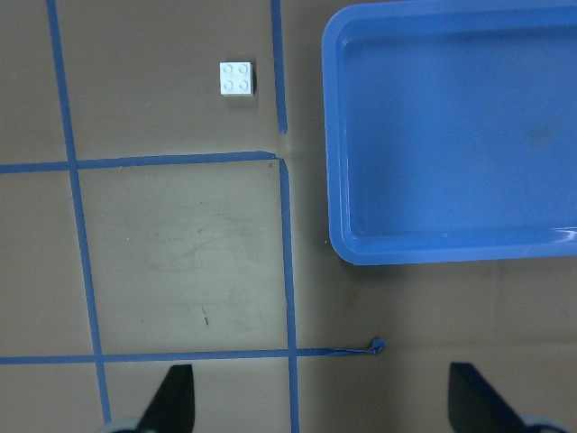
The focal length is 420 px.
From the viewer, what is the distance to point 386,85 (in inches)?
17.77

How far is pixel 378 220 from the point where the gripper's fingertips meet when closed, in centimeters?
33.4

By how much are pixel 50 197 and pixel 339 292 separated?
1.163ft

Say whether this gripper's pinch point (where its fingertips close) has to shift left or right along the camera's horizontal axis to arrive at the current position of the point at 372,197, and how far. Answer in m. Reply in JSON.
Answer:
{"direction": "right", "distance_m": 0.080}

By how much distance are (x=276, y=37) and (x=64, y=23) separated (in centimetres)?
23.0

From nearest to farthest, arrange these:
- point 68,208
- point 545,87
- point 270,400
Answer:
point 545,87, point 68,208, point 270,400

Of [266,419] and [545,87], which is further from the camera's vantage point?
[266,419]

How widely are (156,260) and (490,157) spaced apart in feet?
1.307

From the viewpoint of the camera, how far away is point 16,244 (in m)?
0.496

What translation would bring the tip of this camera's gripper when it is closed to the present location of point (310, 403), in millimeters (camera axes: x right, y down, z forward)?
(12, 174, 361)

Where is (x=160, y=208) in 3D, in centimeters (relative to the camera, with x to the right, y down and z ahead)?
(-15.0, -1.1, 48.3)

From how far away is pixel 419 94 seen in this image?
452mm

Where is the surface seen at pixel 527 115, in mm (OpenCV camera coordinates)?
(257, -112, 453)

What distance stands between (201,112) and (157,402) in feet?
1.280

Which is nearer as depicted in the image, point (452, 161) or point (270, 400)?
point (452, 161)

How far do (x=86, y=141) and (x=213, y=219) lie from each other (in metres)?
0.167

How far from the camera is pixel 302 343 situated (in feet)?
1.664

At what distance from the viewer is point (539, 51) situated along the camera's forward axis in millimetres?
441

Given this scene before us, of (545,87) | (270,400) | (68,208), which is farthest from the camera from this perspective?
(270,400)

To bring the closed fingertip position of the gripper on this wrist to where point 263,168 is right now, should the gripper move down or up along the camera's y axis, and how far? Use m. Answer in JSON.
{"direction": "up", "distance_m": 0.114}

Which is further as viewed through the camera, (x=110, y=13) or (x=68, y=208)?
(x=68, y=208)

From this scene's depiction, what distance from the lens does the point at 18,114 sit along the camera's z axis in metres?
0.469

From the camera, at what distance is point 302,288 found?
495 mm

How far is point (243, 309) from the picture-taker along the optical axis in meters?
0.502

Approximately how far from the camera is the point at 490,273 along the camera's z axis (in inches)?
19.13

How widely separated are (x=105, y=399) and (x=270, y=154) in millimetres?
371

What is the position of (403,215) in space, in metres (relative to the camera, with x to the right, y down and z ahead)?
(0.128, -0.004, 0.476)
